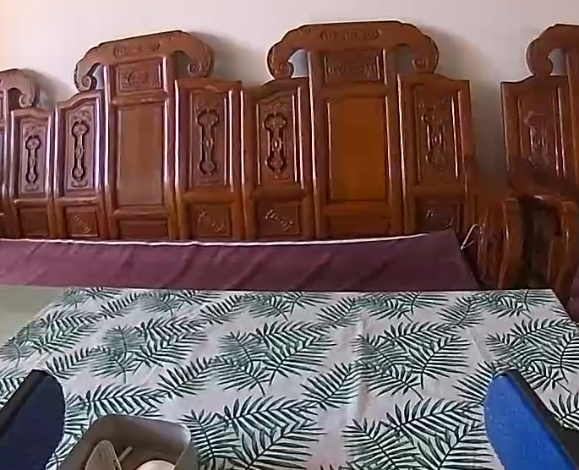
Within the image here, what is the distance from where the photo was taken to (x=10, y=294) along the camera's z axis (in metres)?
1.014

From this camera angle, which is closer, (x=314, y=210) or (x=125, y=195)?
(x=314, y=210)

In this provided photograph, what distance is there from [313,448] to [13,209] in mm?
1665

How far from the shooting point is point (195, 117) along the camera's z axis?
1.618 metres

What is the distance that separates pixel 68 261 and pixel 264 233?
0.620 m

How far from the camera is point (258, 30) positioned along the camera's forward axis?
1565 mm

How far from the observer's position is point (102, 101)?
167.3 centimetres

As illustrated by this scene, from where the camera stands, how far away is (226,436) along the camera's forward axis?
0.585 m

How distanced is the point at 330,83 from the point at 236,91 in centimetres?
29.8

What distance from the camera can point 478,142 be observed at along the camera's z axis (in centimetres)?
153.4

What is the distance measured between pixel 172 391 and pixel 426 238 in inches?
38.82

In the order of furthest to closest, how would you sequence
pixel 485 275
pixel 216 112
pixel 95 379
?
pixel 216 112 → pixel 485 275 → pixel 95 379

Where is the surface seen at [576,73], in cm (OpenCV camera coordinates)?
(88.4, -49.3, 136.8)

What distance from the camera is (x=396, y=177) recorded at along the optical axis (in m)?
1.515

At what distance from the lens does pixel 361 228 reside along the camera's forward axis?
155.0 centimetres

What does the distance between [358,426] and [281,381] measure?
0.460 ft

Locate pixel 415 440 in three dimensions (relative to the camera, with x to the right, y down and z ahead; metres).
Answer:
(0.146, 0.236, 0.555)

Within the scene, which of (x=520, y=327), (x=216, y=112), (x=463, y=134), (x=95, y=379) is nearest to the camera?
(x=95, y=379)

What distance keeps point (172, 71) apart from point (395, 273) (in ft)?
3.147

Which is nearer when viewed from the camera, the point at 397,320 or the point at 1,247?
the point at 397,320

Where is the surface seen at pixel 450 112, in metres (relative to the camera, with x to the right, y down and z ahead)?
(0.479, -0.364, 1.469)

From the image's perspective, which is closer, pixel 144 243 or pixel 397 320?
pixel 397 320

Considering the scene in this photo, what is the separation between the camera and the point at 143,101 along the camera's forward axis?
5.393 ft
